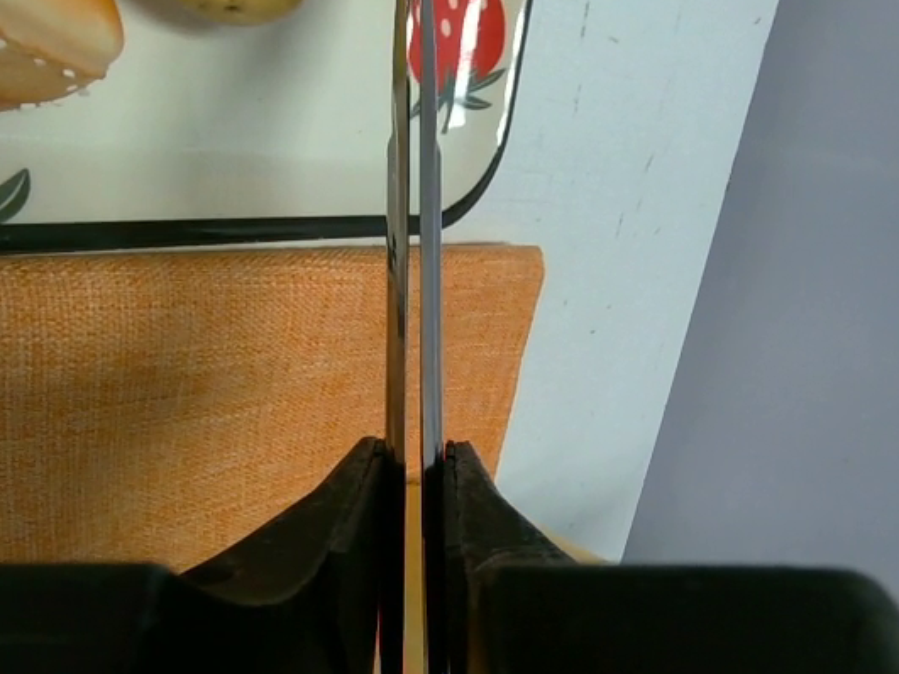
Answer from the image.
Input: If the camera pans left, does the bread at (4, 36) leave the frame earlier or later than whatever is at the centre right now?
Output: later
Input: Which half, bottom or top, does the tray at (219, 136) occupy after the frame is given a three-quarter turn clockwise?
Output: bottom
